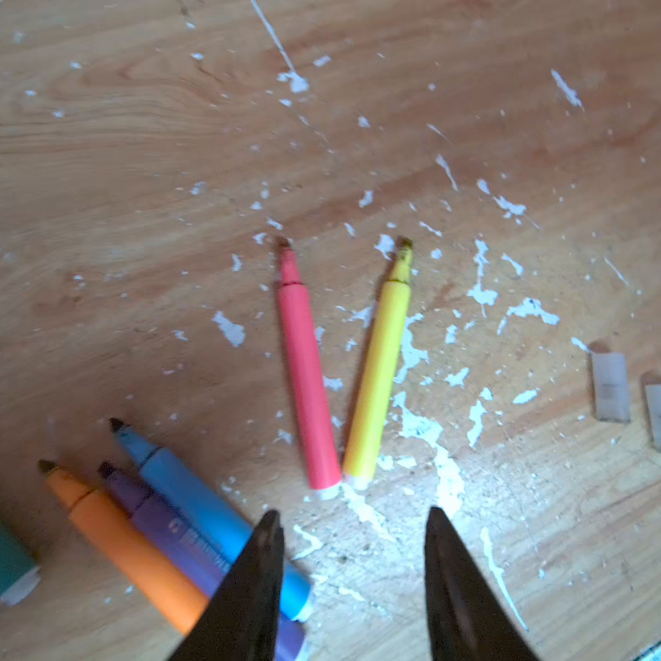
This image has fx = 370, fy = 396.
1. Rotate this picture by 180°. Which side is the teal-green plastic marker pen at (9, 570) on relative to the pink pen at (299, 329), left or right?
a) right b) left
a) right
2. Cutting the photo along a vertical line between the pink pen at (299, 329) and the teal-green plastic marker pen at (9, 570), which half, right or left, would the teal-green plastic marker pen at (9, 570) end up in?
a) left b) right
a) left
3. If the robot must leave behind whichever item appears nearer the bottom of the photo, which of the pink pen at (299, 329) or the teal-green plastic marker pen at (9, 570) does it take?
a) the teal-green plastic marker pen b) the pink pen
b) the pink pen
4. A stop to keep the orange pen at (97, 517) from being shoved away by the gripper should go on which side of the orange pen at (97, 517), left or right, in the camera's view?
a) left b) right
a) left
5. Horizontally speaking, is the yellow pen at (383, 352) between the orange pen at (97, 517) and the left edge of the image?
a) no b) yes
a) no
